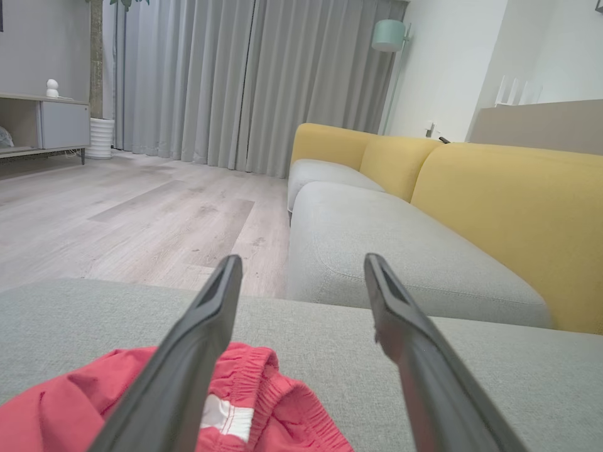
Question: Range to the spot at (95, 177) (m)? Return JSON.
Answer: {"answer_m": 2.195}

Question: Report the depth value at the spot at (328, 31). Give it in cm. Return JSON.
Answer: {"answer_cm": 323.3}

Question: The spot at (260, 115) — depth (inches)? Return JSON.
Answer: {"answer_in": 135.2}

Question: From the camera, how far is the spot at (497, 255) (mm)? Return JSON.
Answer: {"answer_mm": 917}

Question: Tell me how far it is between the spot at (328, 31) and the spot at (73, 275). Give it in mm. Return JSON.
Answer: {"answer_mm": 3290}

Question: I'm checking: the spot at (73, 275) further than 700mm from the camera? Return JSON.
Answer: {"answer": true}

